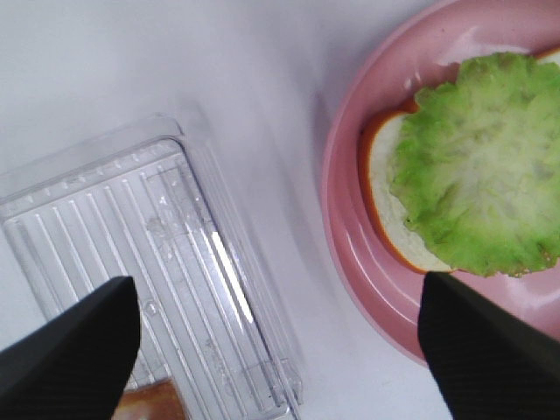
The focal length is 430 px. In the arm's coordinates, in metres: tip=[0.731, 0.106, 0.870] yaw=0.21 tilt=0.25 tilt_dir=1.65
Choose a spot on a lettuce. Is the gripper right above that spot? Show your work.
Lettuce: pixel (476, 184)
Spot straight below the gripper: (266, 217)
Error right in the image ≈ 0.109 m
Error up in the image ≈ 0.025 m
Image right, in the arm's axes = (cos(yaw), sin(yaw)) = (cos(0.21), sin(0.21)) = (0.978, 0.208)
Image up, in the arm's axes = (-sin(yaw), cos(yaw)) = (-0.208, 0.978)
Move = error right × image right + error up × image up = 0.109 × (0.978, 0.208) + 0.025 × (-0.208, 0.978) = (0.101, 0.047) m
Goal = tip + move = (0.731, 0.106) + (0.101, 0.047) = (0.832, 0.153) m
Distance to move = √(0.101² + 0.047²) = 0.111 m
Lined up (within 0.02 m)? 0.111 ≥ 0.02, so no
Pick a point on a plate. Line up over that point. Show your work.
Plate: pixel (349, 220)
Spot straight below the gripper: (266, 217)
Error right in the image ≈ 0.047 m
Error up in the image ≈ 0.002 m
Image right, in the arm's axes = (cos(yaw), sin(yaw)) = (cos(0.21), sin(0.21)) = (0.978, 0.208)
Image up, in the arm's axes = (-sin(yaw), cos(yaw)) = (-0.208, 0.978)
Move = error right × image right + error up × image up = 0.047 × (0.978, 0.208) + 0.002 × (-0.208, 0.978) = (0.046, 0.012) m
Goal = tip + move = (0.731, 0.106) + (0.046, 0.012) = (0.777, 0.118) m
Distance to move = √(0.046² + 0.012²) = 0.048 m
Lined up to begin with (within 0.02 m)? 0.048 ≥ 0.02, so no
